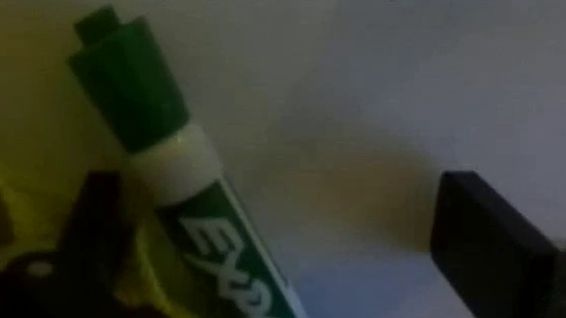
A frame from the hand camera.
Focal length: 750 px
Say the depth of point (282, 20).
16.0 centimetres
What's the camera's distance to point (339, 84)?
16.6 centimetres
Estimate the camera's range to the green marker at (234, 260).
15.0 centimetres
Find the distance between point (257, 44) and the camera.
16.0 centimetres
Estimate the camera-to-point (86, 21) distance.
14.0 centimetres
